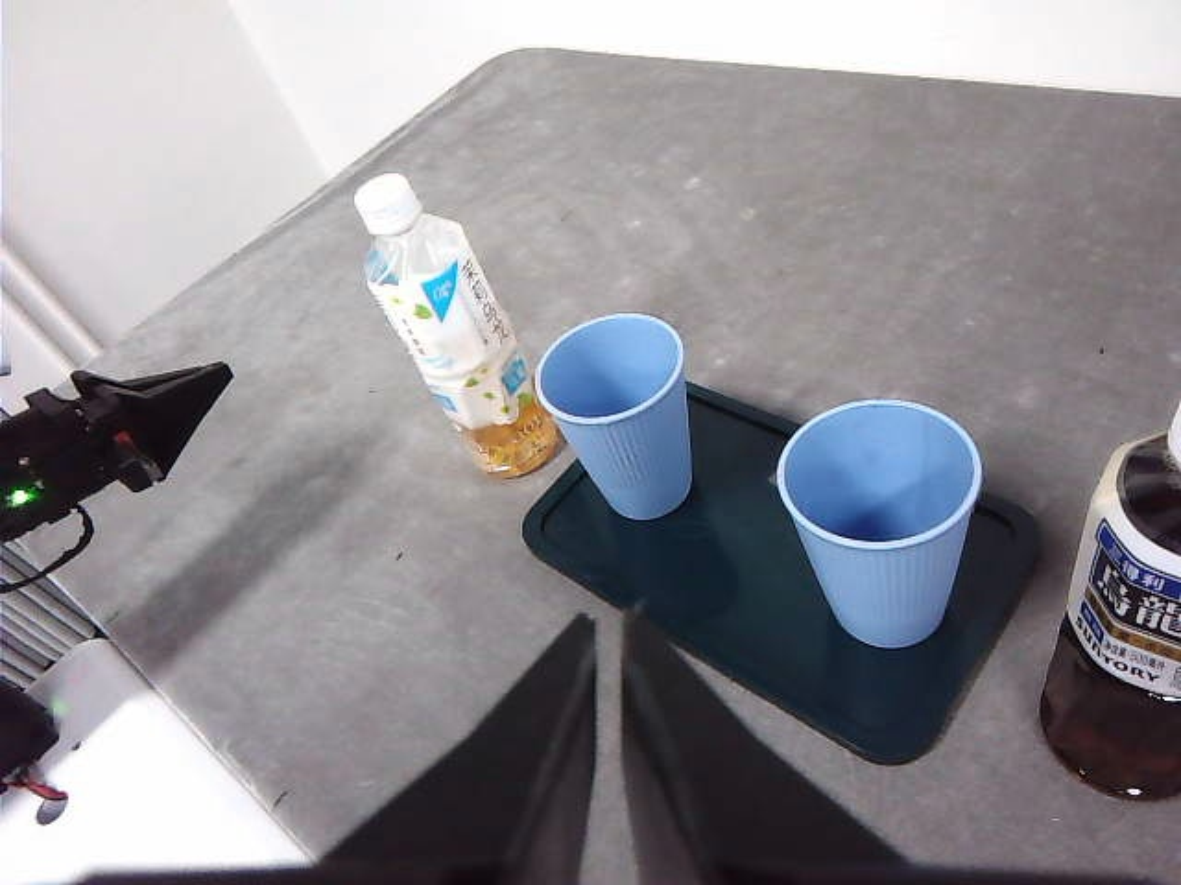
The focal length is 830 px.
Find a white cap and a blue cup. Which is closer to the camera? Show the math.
White cap: pixel (388, 203), depth ≈ 42.8 cm
Blue cup: pixel (613, 373), depth ≈ 48.6 cm
Depths: 42.8 < 48.6
Closer: white cap
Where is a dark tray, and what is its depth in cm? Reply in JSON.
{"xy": [720, 572], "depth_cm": 46.4}
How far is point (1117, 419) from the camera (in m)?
0.468
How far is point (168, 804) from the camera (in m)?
0.463
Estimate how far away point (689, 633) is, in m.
0.444
